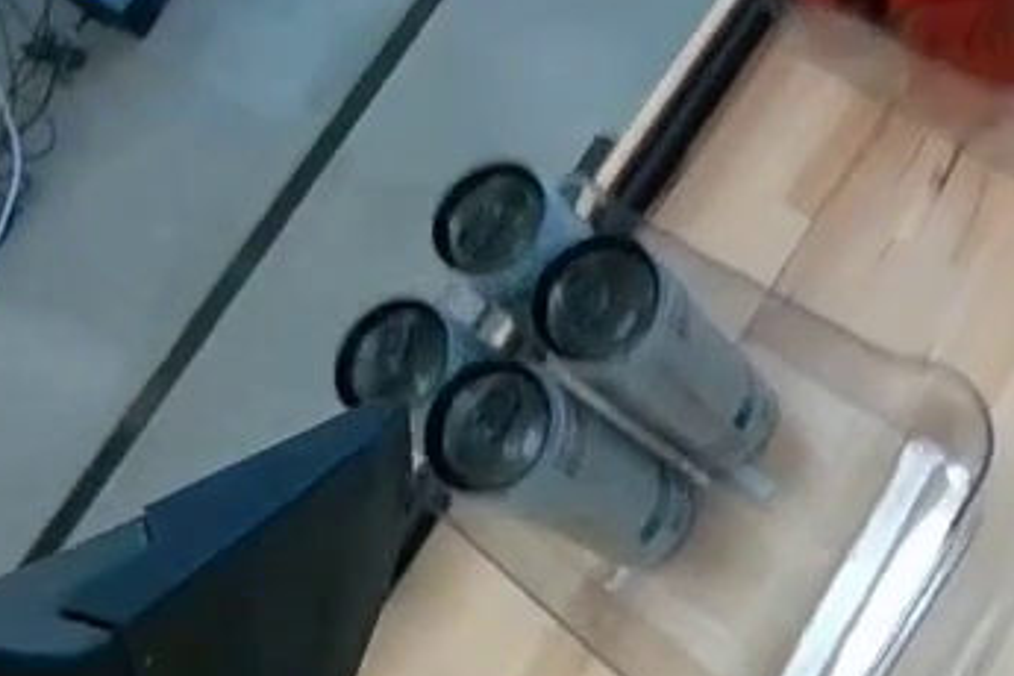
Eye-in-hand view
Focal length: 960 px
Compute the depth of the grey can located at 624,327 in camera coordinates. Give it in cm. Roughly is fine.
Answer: ~36 centimeters
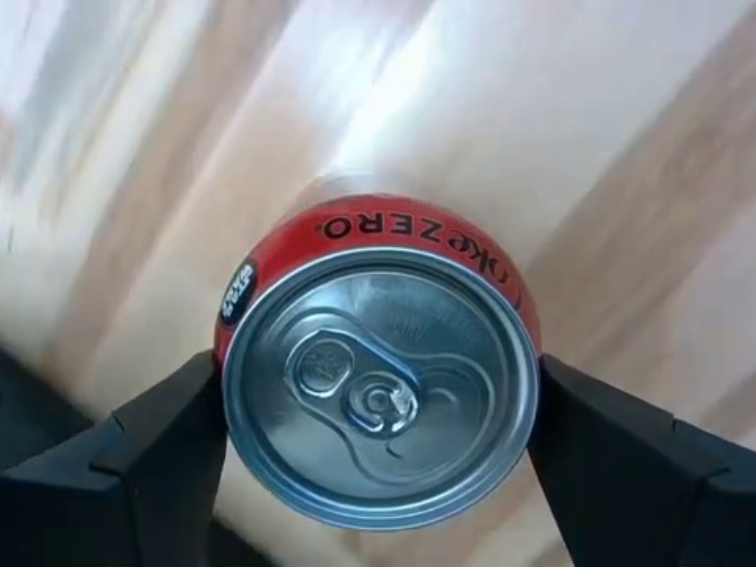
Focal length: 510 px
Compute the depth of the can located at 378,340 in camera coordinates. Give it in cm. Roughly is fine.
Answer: ~9 centimeters
